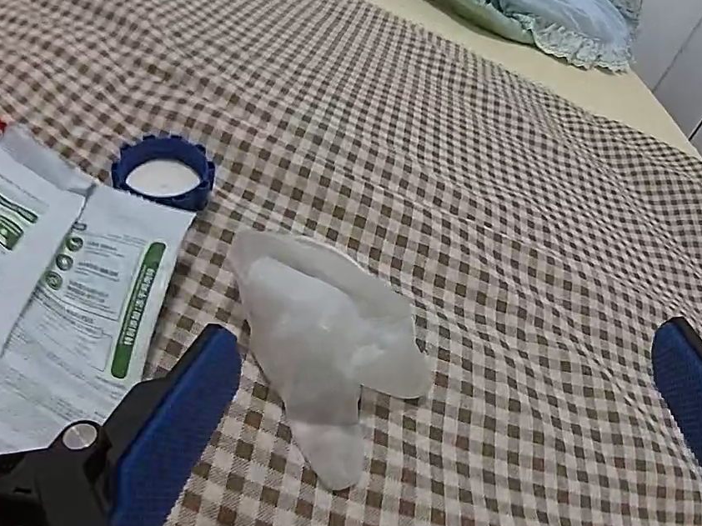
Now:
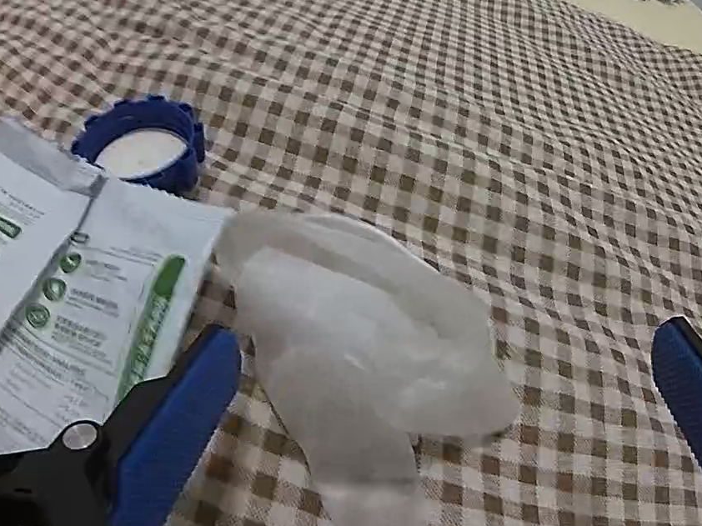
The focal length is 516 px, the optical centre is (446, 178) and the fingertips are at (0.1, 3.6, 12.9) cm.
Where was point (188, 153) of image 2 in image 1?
[202, 184]
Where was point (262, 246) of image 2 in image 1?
[262, 255]
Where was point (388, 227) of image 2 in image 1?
[345, 251]
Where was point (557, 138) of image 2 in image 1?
[481, 195]
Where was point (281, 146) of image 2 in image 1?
[266, 184]
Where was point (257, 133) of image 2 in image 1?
[248, 172]
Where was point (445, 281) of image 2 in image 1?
[385, 290]
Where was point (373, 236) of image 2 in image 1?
[335, 254]
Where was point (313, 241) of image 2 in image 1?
[295, 254]
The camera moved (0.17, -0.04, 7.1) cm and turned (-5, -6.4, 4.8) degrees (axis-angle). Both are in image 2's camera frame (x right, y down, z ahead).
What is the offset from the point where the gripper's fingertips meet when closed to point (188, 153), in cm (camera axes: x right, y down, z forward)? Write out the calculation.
In image 1: (202, 184)
Lens distortion: significant, but it mostly cancels in the depth
Without the rotation = (202, 184) rotated by (5, 6.4, -4.8) degrees = (268, 157)
Shift in x = 268 - 188 = 80 px
Pixels from centre = 268 - 446 = -178 px
Depth = (focal length * move right - pixels from centre * move ahead) / shift = (516 * 0.17 - (-178) * 7.1) / 80 = (87.72 - (-1263.8)) / 80 = 1351.52 / 80 = 16.9 cm
Right of the camera ≈ -9.3 cm
Down from the camera ≈ -0.9 cm
Offset = (right, down, depth) - fingertips = (-9.3, -0.9, 16.9) - (0.1, 3.6, 12.9) = (-9.4, -4.5, 4.0) cm
Between the fingers? no
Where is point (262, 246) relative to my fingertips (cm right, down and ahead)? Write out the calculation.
In image 1: (262, 255)
Lens distortion: small
Without the rotation = (262, 255) rotated by (5, 6.4, -4.8) degrees = (331, 220)
Shift in x = 331 - 262 = 69 px
Pixels from centre = 331 - 446 = -115 px
Depth = (focal length * move right - pixels from centre * move ahead) / shift = (516 * 0.17 - (-115) * 7.1) / 69 = (87.72 - (-816.5)) / 69 = 904.22 / 69 = 13.1 cm
Right of the camera ≈ -4.9 cm
Down from the camera ≈ 1.8 cm
Offset = (right, down, depth) - fingertips = (-4.9, 1.8, 13.1) - (0.1, 3.6, 12.9) = (-5.0, -1.8, 0.2) cm
Between the fingers? no
